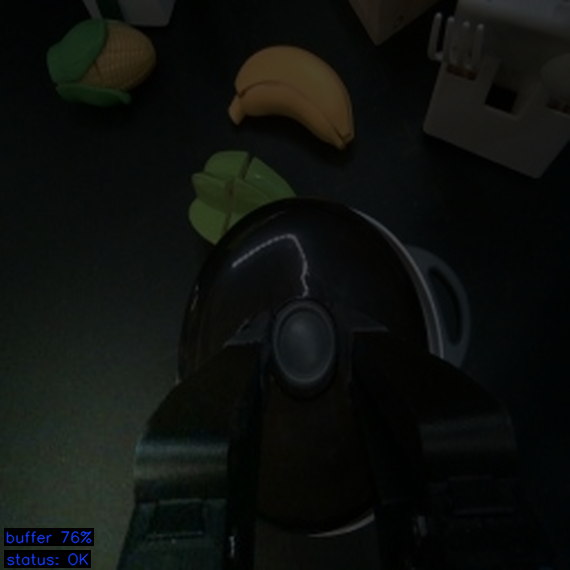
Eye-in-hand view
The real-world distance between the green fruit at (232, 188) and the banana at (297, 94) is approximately 0.07 m.
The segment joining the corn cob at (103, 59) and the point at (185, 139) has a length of 0.07 m.
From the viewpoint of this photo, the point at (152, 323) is 0.23 m away.
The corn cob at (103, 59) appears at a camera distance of 0.25 m.
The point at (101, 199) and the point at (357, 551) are 0.24 m apart.
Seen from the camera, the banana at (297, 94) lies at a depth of 0.22 m.
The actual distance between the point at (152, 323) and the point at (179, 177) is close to 0.08 m.
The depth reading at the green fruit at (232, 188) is 0.20 m.
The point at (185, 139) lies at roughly 0.26 m from the camera.
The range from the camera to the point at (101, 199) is 0.26 m.
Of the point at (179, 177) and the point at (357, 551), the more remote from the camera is the point at (179, 177).
